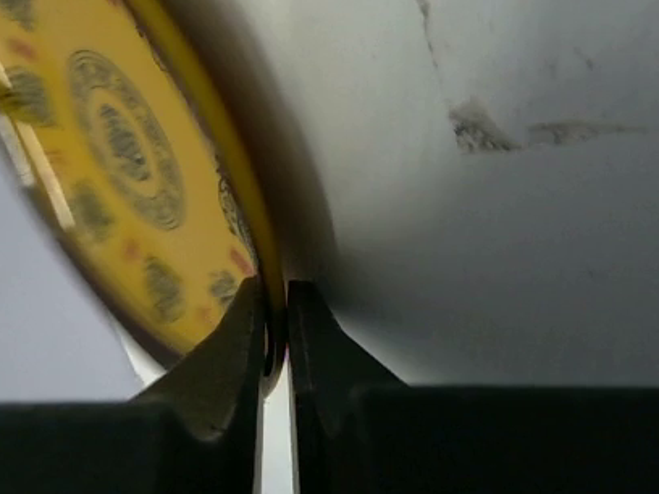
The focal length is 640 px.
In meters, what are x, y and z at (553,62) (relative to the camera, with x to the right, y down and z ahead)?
(0.026, -0.022, 0.075)

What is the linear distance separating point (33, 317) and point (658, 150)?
351 millimetres

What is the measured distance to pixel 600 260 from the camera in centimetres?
8.7

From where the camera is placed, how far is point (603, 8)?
0.227 ft

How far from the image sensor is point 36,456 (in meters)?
0.033

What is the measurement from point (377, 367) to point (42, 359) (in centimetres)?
33.3

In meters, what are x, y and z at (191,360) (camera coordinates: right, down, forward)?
(-0.021, 0.017, 0.096)

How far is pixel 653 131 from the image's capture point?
72 mm

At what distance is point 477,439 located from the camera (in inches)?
1.37

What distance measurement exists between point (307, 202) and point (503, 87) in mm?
62

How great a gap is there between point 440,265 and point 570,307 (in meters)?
0.025

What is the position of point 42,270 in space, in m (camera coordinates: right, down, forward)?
(-0.159, 0.013, 0.343)

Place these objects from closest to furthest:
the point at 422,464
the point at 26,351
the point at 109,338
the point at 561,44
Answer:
the point at 422,464
the point at 561,44
the point at 26,351
the point at 109,338

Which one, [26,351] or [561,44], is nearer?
[561,44]

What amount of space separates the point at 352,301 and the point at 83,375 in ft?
1.024

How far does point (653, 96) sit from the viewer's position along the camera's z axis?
7.0cm

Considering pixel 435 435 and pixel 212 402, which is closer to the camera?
pixel 435 435

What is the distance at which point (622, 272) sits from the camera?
86 millimetres

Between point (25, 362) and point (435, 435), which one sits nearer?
point (435, 435)

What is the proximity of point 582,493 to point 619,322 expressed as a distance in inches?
2.49

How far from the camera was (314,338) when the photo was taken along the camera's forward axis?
0.107 meters

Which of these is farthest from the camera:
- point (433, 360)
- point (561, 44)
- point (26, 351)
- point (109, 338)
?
point (109, 338)

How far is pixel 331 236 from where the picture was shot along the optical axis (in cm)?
13.7
